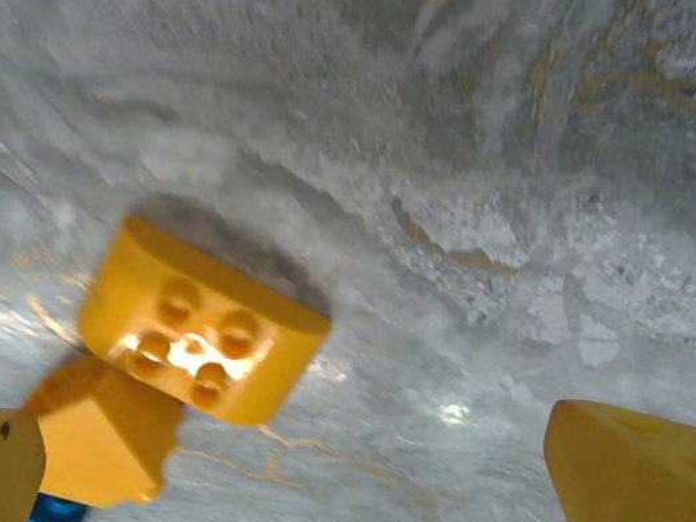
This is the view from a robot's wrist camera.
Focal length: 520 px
how much to nudge the hand left or right for the yellow lego at 201,333
Use cm. A rough figure will do.
left by 2 centimetres
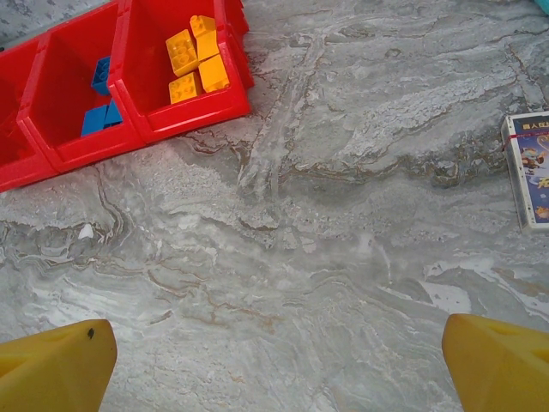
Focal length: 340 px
how much to nudge the hand left or right for the small printed white box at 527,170
Use cm. A rough figure will do.
right by 17 centimetres
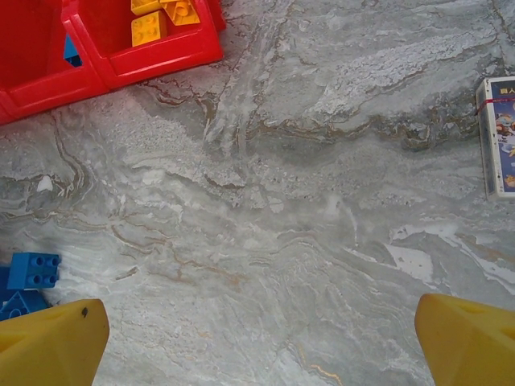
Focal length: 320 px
how much to nudge the hand left or right for the small printed box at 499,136
Use cm. A rough figure will do.
right by 16 centimetres
